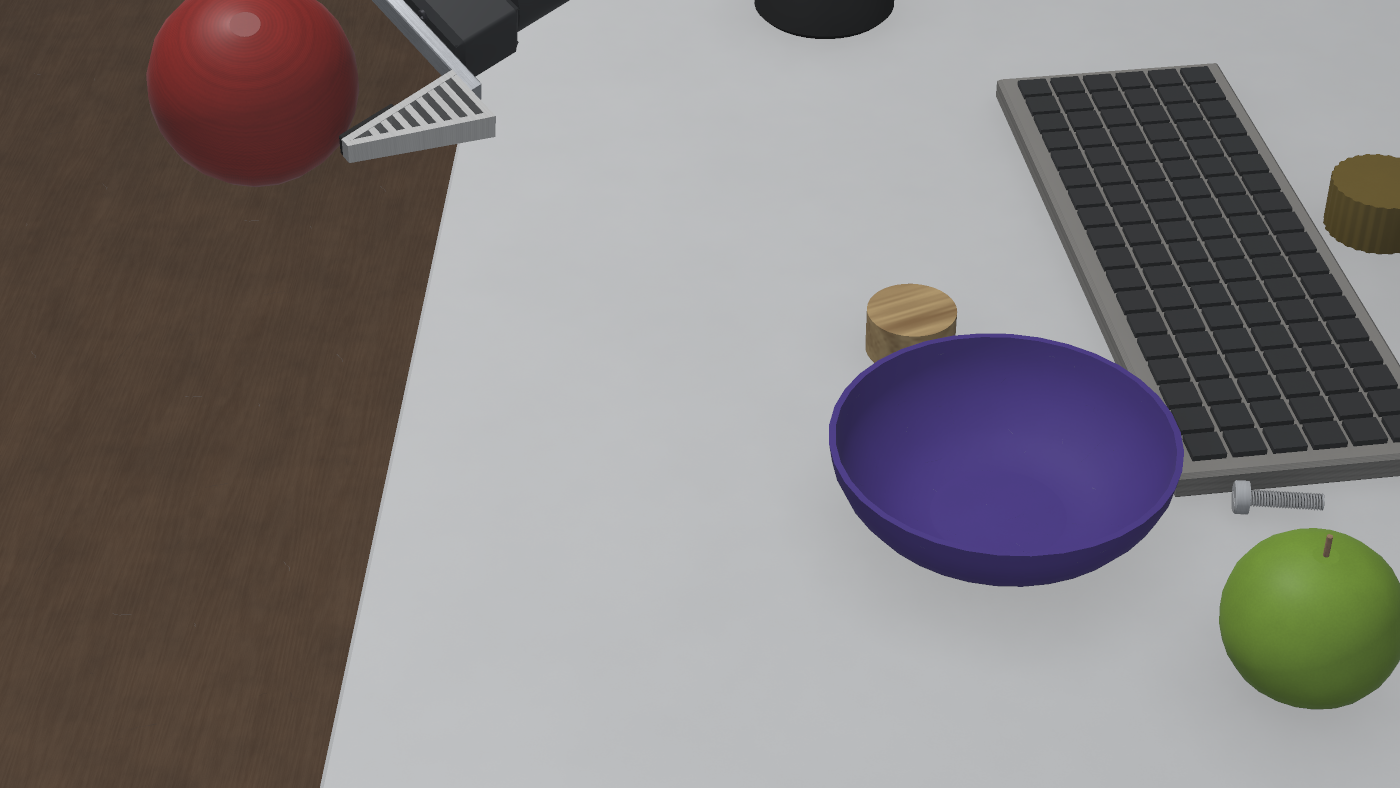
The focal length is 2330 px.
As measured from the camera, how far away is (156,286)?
2.37 meters

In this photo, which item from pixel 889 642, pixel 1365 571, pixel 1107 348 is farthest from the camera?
pixel 1107 348

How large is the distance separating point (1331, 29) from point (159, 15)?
177.0 cm

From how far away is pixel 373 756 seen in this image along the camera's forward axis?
943 mm

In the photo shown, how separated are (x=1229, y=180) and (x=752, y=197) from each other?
25.4cm

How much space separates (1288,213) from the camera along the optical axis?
3.989 feet

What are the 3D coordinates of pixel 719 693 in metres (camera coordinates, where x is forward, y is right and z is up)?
(0.969, 0.008, -0.124)

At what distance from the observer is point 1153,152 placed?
1270 millimetres

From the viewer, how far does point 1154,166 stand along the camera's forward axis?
1253 mm

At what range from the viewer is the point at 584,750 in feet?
3.10

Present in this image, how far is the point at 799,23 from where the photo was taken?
1.39 metres

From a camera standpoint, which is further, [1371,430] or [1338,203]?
[1338,203]

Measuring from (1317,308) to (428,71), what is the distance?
1707 millimetres

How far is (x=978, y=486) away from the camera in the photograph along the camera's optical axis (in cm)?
106.5

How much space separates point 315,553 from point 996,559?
1180 mm

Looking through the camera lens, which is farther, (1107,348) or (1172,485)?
(1107,348)

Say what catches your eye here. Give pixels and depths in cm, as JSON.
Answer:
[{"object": "bolt", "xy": [1271, 499], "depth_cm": 104.8}, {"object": "bowl", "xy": [1005, 457], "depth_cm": 108.0}]

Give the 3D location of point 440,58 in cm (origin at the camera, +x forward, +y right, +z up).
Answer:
(95.2, -10.6, 13.7)
